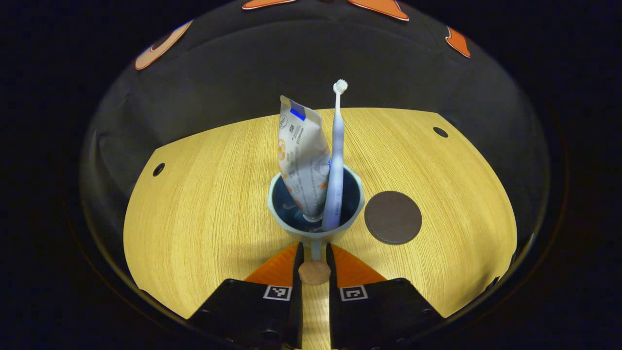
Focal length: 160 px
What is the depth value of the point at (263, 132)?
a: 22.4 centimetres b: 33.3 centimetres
b

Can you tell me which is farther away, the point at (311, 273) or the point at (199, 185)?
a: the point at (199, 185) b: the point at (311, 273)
a

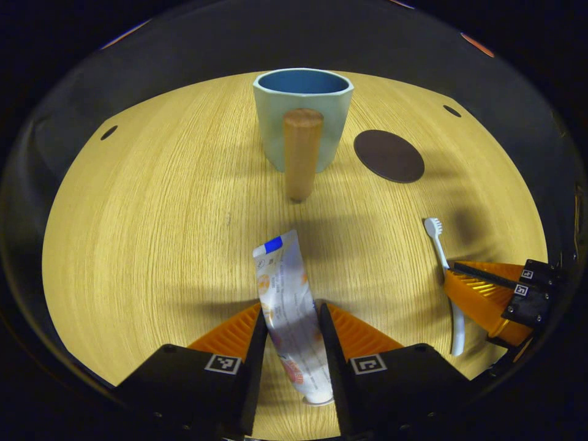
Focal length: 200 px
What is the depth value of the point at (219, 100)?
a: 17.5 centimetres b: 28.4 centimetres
b

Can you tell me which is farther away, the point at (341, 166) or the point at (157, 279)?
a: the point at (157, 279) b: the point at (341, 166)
b

